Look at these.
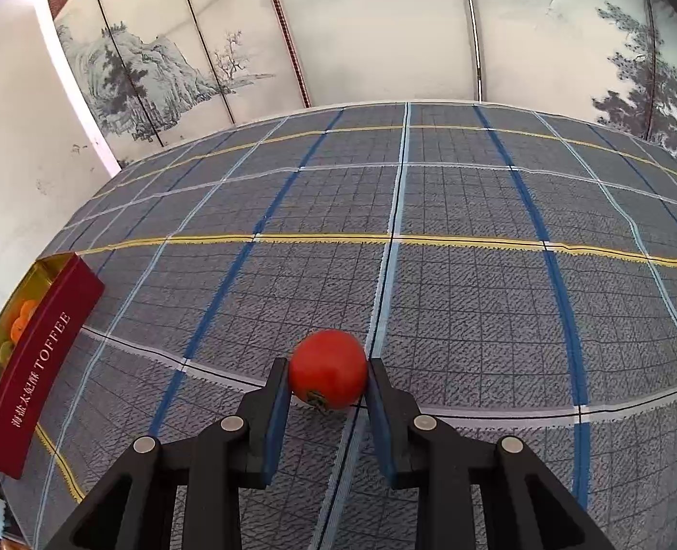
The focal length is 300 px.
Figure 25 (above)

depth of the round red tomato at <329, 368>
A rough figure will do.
101 millimeters.
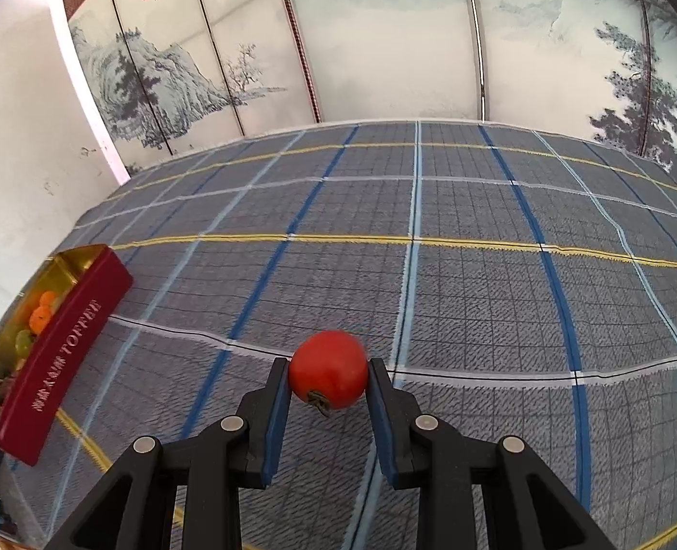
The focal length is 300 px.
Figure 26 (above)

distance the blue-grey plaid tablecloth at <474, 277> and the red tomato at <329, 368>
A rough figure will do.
126 millimeters.
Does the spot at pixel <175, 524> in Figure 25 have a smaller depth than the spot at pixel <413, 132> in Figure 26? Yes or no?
Yes.
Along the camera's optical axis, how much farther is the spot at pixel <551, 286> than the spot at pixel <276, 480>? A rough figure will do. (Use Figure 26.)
50 millimeters.
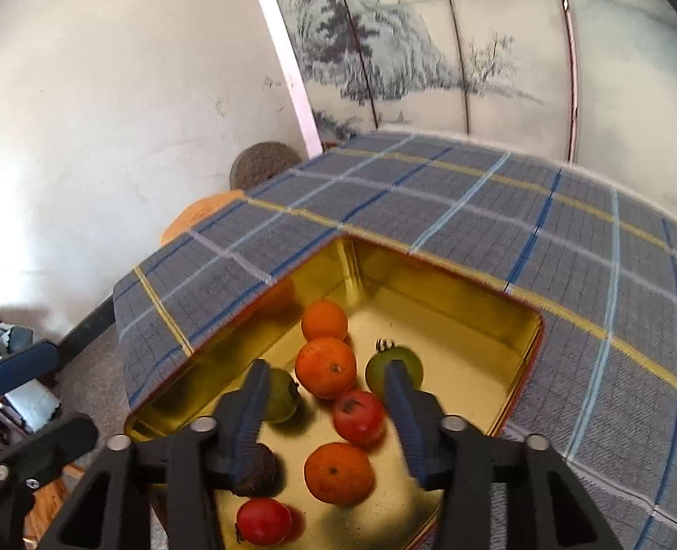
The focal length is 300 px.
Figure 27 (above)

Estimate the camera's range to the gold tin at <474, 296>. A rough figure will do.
186 millimeters.
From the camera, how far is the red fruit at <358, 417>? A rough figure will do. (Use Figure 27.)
147 millimeters.
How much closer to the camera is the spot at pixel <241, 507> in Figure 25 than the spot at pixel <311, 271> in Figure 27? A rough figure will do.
146 millimeters.
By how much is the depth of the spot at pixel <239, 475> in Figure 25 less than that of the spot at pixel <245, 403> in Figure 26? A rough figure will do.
24 millimeters.
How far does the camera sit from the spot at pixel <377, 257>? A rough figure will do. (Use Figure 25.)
179 millimeters.
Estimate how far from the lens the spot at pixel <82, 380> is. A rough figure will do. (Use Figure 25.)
154 millimeters.
